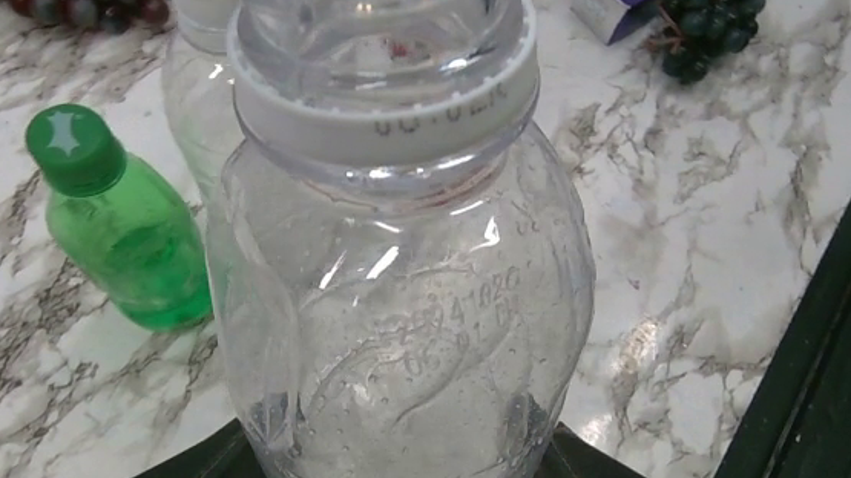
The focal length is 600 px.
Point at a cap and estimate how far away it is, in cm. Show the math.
Location: (80, 158)
Edges: (42, 171), (107, 127)
Size in the image = √((107 − 42)² + (171 − 127)²) = 78 px
Actual size ≈ 2.9 cm
Depth = focal length × actual size ÷ size in the image = 600 × 2.9 ÷ 78 = 22.3 cm
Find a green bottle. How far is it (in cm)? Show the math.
Location: (118, 219)
Edges: (74, 261), (162, 178)
Size in the image = √((162 − 74)² + (261 − 178)²) = 121 px
Actual size ≈ 5.4 cm
Depth = focal length × actual size ÷ size in the image = 600 × 5.4 ÷ 121 = 26.8 cm
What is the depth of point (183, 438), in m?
0.348
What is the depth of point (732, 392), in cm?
40.7
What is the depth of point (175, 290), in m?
0.316
